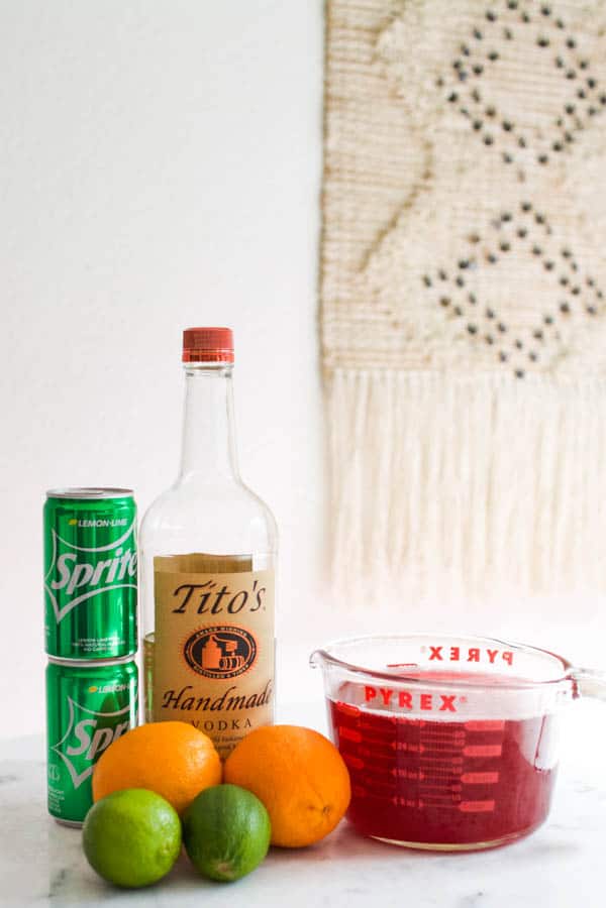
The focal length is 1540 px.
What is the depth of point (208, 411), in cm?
101.7
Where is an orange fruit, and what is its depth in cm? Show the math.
Pixel: (160, 763)
Endpoints: (95, 767), (220, 760)
Apparent span = √((220 − 95)² + (767 − 760)²) = 125 px
Actual span ≈ 7.5 cm
Distance from the camera = focal length × actual span / apparent span = 1540 × 7.5 / 125 = 92.4 cm
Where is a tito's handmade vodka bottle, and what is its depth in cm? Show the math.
Pixel: (207, 567)
Endpoints: (207, 328), (222, 755)
Apparent span = √((222 − 207)² + (755 − 328)²) = 427 px
Actual span ≈ 27.5 cm
Distance from the camera = focal length × actual span / apparent span = 1540 × 27.5 / 427 = 99.2 cm
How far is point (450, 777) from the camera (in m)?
0.929
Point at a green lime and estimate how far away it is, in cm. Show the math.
Pixel: (131, 837)
Endpoints: (85, 854), (179, 820)
Apparent span = √((179 − 85)² + (854 − 820)²) = 100 px
Actual span ≈ 5.7 cm
Distance from the camera = focal length × actual span / apparent span = 1540 × 5.7 / 100 = 87.8 cm
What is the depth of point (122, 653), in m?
0.972
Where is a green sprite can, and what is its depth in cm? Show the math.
Pixel: (83, 727)
Endpoints: (59, 820), (101, 663)
Apparent span = √((101 − 59)² + (820 − 663)²) = 163 px
Actual span ≈ 10.3 cm
Distance from the camera = focal length × actual span / apparent span = 1540 × 10.3 / 163 = 97.3 cm
